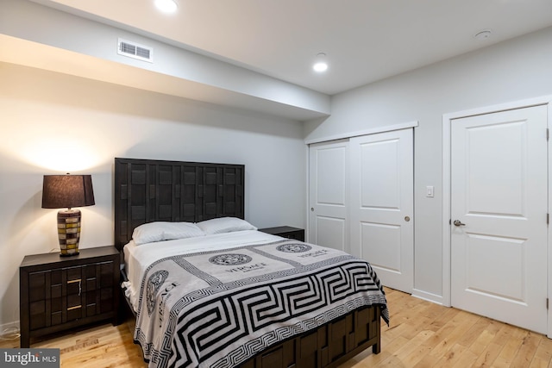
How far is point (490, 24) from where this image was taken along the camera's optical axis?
2326 millimetres

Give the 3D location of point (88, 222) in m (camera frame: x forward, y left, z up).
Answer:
(2.80, 1.89, -0.39)

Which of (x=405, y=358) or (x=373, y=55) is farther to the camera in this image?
(x=373, y=55)

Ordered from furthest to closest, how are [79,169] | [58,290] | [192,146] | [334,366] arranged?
[192,146] → [79,169] → [58,290] → [334,366]

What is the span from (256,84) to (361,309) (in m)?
2.63

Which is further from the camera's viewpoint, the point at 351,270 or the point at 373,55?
the point at 373,55

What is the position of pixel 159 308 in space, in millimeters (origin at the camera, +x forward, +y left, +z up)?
(1631, 685, -733)

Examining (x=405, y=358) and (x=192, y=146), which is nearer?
(x=405, y=358)

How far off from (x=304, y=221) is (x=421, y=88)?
257 cm

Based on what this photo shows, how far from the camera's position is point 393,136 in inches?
136

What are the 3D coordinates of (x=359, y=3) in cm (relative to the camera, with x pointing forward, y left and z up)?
(206, -62, 133)

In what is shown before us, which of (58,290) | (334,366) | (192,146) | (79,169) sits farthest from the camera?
(192,146)

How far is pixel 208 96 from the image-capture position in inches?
131

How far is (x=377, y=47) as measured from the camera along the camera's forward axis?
272 cm

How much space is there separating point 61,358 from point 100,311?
44 cm

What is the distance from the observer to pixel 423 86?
10.4 ft

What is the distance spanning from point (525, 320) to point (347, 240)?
1992mm

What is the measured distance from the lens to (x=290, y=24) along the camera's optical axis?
234 centimetres

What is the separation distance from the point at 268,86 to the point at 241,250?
2.07 m

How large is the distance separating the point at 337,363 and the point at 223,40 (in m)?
2.78

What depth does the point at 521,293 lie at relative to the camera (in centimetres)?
250

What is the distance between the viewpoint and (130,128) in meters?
3.04

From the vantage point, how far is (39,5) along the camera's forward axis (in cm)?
210
